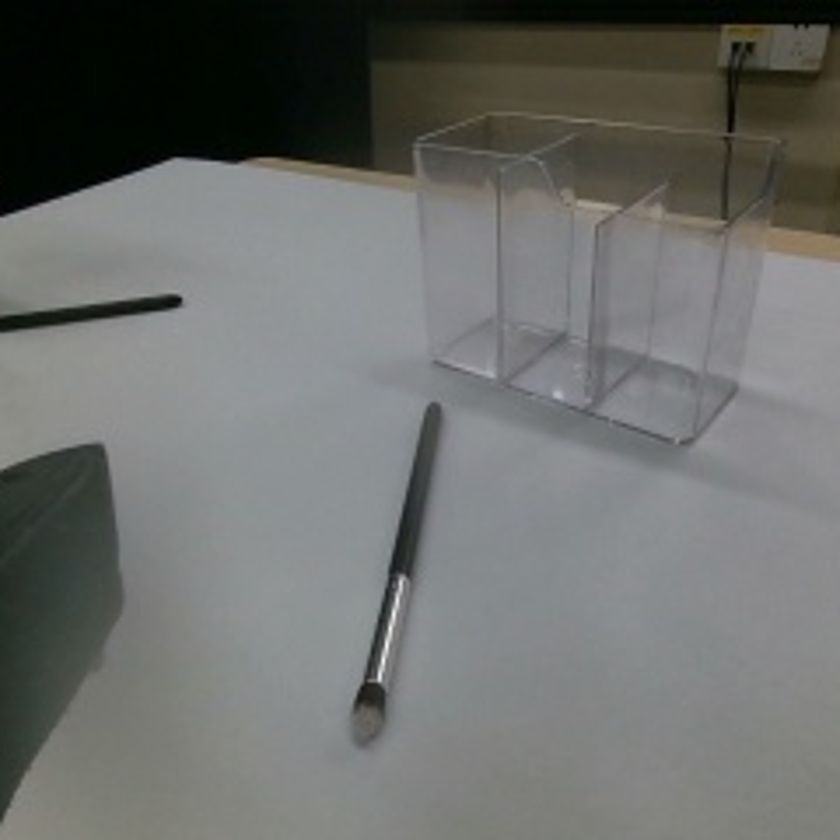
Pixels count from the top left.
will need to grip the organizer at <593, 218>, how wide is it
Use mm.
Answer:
Approx. 130 mm
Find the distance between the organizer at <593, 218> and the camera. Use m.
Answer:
Approx. 0.26 m
